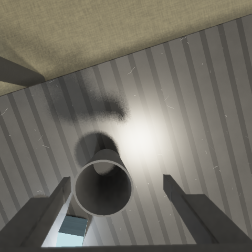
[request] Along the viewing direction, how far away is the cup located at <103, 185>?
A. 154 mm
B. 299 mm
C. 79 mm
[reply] B
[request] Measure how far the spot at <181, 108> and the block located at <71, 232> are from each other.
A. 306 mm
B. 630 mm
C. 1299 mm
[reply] A
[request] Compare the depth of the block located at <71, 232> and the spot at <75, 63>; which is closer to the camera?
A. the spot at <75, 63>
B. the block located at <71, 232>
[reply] B
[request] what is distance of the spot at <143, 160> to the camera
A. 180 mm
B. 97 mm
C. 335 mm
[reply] C
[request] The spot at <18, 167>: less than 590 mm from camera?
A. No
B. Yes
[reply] B
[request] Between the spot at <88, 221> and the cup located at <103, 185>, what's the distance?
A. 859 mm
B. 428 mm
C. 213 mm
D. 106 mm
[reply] D
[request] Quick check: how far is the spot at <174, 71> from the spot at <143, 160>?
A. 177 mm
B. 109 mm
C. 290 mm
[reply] A
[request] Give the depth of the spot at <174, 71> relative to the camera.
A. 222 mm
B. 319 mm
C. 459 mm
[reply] B
